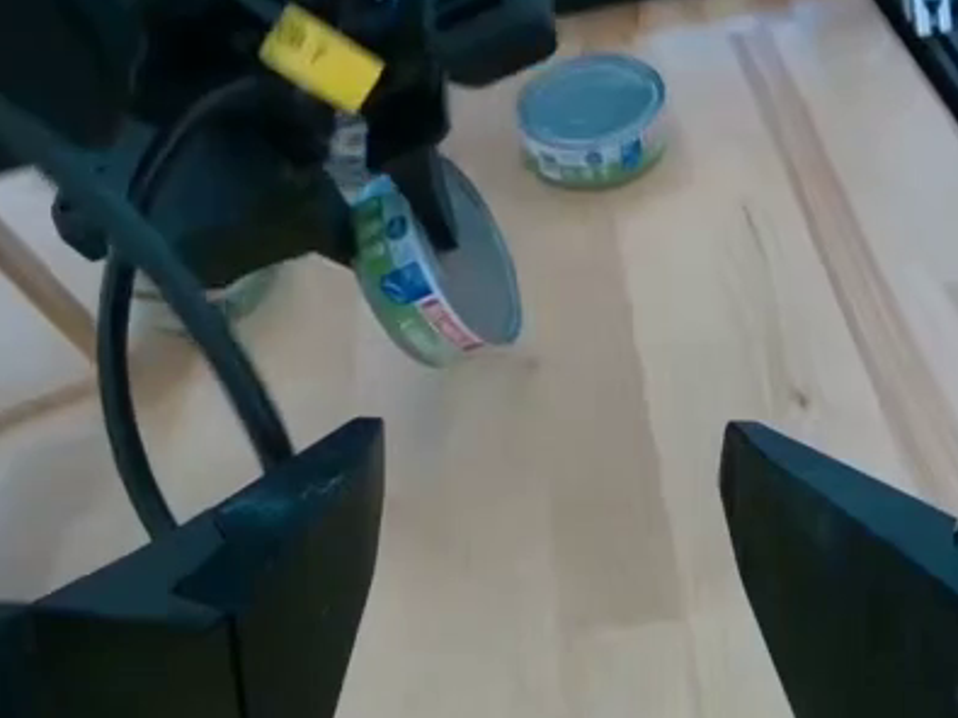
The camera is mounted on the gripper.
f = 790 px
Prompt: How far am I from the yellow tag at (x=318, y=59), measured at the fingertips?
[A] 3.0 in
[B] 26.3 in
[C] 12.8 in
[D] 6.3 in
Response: [D] 6.3 in

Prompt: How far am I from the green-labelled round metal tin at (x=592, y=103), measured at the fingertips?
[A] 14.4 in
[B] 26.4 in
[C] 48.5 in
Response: [A] 14.4 in

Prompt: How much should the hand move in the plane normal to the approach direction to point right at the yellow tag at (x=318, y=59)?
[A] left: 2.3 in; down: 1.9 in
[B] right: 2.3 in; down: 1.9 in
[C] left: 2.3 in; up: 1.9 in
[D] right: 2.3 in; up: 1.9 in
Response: [C] left: 2.3 in; up: 1.9 in

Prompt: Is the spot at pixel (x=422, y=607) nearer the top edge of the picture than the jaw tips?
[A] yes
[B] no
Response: [B] no

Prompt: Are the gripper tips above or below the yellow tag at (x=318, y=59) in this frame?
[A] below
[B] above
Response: [A] below

